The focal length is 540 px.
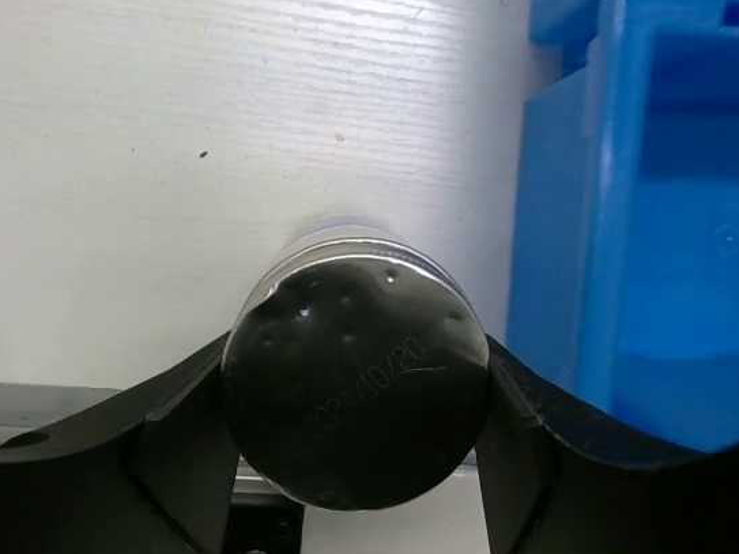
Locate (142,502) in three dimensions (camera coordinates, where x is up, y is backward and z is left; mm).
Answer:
(-35, -82, 35)

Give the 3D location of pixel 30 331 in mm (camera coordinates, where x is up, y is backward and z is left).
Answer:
(-27, -263, 167)

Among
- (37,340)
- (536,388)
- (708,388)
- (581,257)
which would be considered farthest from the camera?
(37,340)

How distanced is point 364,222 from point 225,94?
0.087 metres

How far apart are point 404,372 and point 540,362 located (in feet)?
0.383

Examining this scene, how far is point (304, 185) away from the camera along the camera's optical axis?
10.12 inches

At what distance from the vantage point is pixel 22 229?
254 millimetres

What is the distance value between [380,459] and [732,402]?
193 mm

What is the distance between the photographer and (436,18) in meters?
0.247

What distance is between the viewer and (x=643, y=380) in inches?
9.80

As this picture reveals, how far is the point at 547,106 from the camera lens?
218 mm

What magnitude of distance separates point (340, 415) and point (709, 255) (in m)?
0.244

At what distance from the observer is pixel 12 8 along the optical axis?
0.778ft

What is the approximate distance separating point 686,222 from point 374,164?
0.161 meters

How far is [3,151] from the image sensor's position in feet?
0.812

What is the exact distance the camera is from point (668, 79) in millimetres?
198

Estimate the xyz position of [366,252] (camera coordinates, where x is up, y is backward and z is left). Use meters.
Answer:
(0.005, -0.110, 0.001)

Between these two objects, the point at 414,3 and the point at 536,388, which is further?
the point at 414,3

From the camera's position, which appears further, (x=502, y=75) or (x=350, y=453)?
(x=502, y=75)

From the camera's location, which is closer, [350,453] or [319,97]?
[350,453]

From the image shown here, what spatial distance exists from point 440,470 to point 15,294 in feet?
0.779

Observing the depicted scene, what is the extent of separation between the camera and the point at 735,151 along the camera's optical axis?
262 millimetres

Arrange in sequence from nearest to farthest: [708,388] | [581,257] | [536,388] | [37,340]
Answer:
[536,388]
[581,257]
[708,388]
[37,340]
